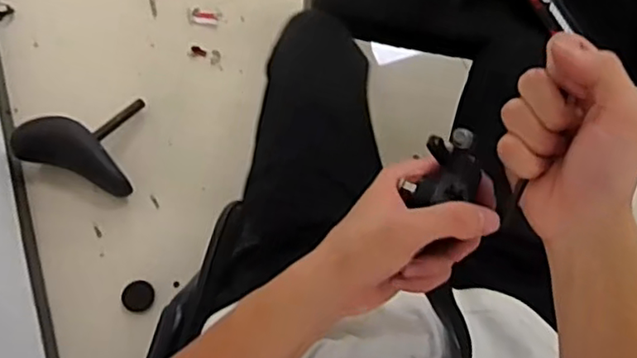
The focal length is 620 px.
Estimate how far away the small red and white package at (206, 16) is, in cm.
135.6
